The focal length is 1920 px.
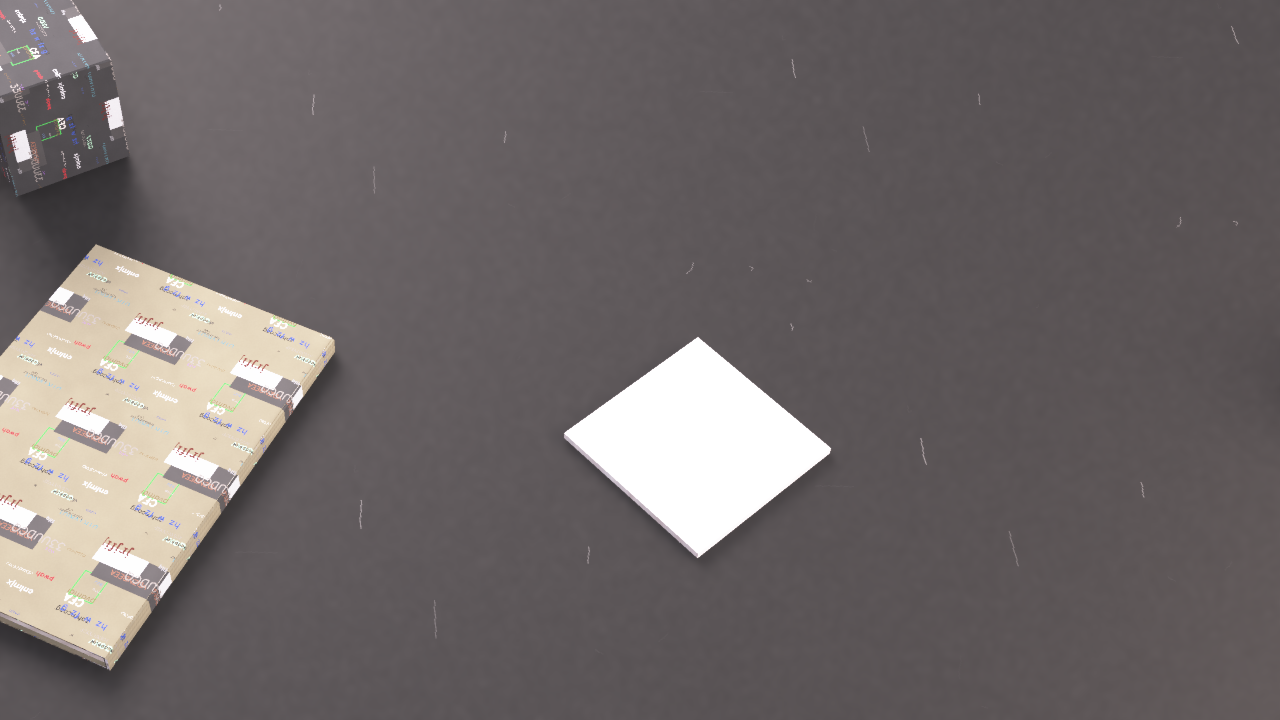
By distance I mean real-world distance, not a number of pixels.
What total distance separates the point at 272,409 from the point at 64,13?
0.26 meters

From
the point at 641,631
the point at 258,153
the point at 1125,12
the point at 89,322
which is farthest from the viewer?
the point at 1125,12

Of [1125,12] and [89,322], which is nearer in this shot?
[89,322]

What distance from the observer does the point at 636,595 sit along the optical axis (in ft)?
3.01

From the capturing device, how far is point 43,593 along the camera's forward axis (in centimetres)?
88.1

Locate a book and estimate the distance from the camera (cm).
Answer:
(130, 441), 93.8 cm

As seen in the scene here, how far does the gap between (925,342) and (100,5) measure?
0.53m

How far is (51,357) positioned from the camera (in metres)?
0.97

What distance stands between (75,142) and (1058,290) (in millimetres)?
543

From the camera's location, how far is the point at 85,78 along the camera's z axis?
1.01 m

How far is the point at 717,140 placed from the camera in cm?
111.2

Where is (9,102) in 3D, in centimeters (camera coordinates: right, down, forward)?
(-32.7, -13.4, 99.6)

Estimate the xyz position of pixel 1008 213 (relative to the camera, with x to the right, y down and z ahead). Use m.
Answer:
(0.210, -0.083, 1.093)

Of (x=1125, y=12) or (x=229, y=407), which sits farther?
(x=1125, y=12)

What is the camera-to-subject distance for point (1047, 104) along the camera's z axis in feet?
3.78

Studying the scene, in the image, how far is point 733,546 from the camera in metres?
0.94

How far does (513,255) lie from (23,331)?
258 mm

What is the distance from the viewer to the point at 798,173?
1.10 meters
